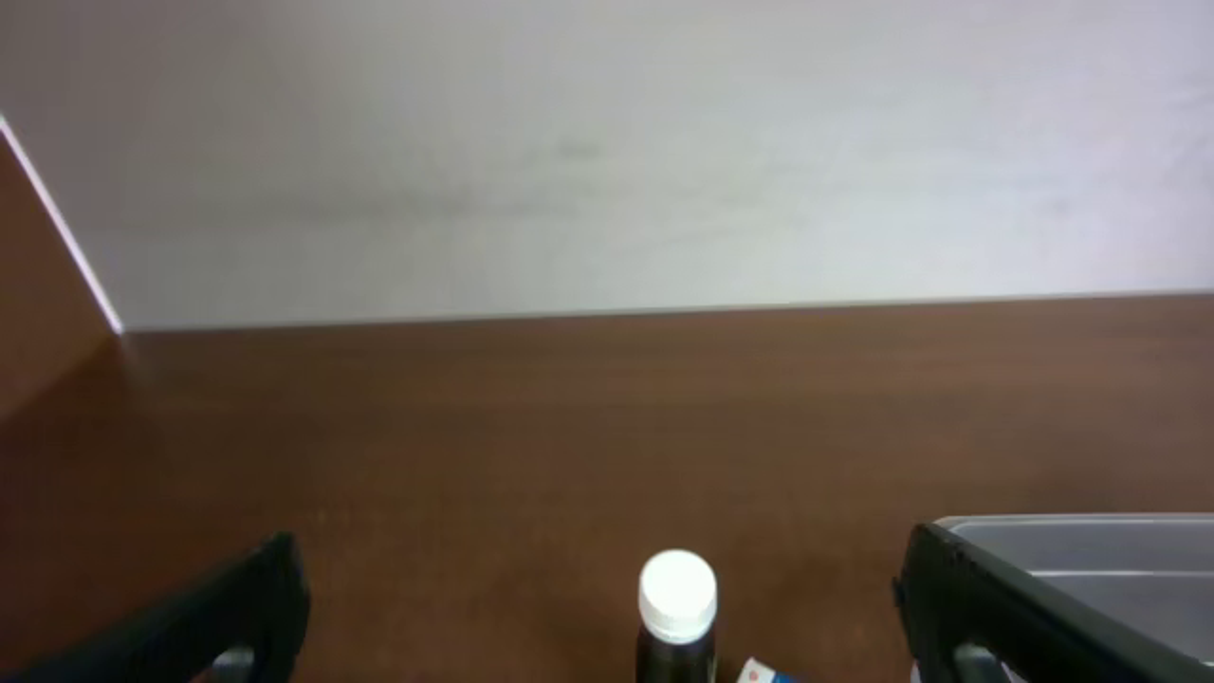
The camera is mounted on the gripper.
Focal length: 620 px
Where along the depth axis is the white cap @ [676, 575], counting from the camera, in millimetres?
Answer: 237 millimetres.
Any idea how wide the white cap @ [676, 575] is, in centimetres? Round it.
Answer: 3 centimetres.
